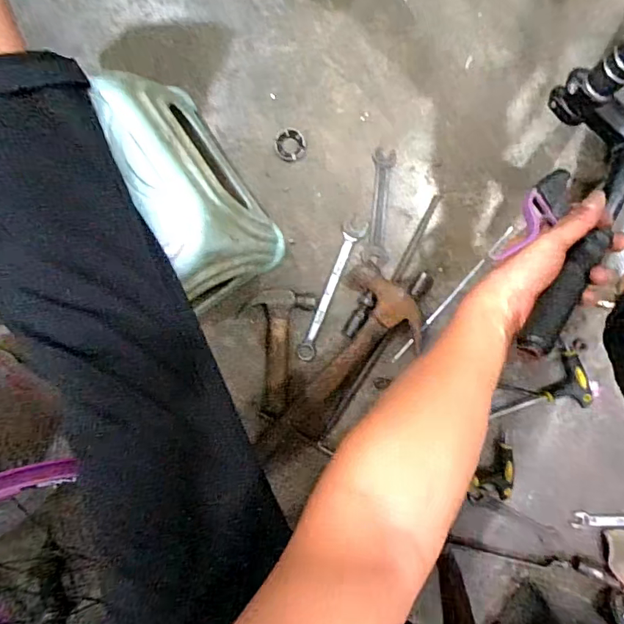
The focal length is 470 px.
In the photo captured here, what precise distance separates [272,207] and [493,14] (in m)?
0.38

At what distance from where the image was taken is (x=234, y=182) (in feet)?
1.92

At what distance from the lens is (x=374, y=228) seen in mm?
648

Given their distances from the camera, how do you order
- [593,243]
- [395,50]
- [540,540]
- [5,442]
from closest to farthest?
[593,243]
[5,442]
[395,50]
[540,540]

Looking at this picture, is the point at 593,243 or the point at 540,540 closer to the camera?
the point at 593,243

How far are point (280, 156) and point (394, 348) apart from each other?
31.0cm

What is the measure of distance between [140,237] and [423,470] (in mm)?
317

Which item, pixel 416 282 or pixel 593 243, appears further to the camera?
pixel 416 282

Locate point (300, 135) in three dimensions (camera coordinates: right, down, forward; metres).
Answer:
(-0.015, -0.241, 0.638)

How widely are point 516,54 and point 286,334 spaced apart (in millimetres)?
485

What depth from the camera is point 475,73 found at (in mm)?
618

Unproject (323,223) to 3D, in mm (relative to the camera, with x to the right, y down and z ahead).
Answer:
(16, -125, 654)

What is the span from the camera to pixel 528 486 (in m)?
0.70

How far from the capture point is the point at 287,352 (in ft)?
2.17

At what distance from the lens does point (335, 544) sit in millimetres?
272

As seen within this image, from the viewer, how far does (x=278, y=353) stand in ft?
2.17

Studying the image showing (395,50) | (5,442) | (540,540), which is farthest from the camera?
(540,540)

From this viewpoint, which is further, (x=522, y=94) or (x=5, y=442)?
(x=522, y=94)

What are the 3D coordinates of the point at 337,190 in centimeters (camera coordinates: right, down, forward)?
(3.5, -16.8, 64.9)

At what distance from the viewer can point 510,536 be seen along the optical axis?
0.71 metres

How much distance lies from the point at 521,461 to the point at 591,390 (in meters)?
0.14

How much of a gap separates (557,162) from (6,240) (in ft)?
2.13

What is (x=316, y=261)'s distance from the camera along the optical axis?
65.8 centimetres
